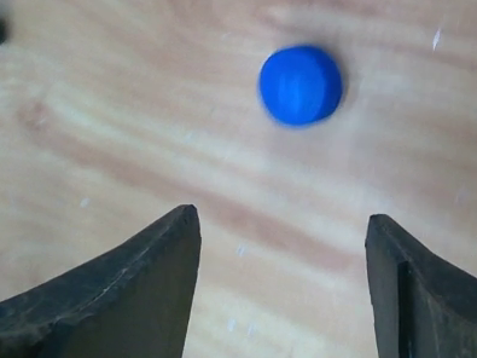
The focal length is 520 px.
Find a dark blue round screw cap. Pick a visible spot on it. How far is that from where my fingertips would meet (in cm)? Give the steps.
Where the fingertips would meet: at (280, 219), depth ≈ 14.9 cm
Dark blue round screw cap: at (301, 75), depth ≈ 18.4 cm
Ahead = object depth − fingertip depth = 18.4 − 14.9 = 3.5 cm
Right of the fingertips ≈ 0.6 cm
Down from the fingertips ≈ -4.7 cm
Distance = √(ahead² + right² + down²) = √(3.5² + 0.6² + (-4.7)²) = 5.9 cm
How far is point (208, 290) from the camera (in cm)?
25.1
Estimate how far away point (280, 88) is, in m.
0.189
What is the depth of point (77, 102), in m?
0.268
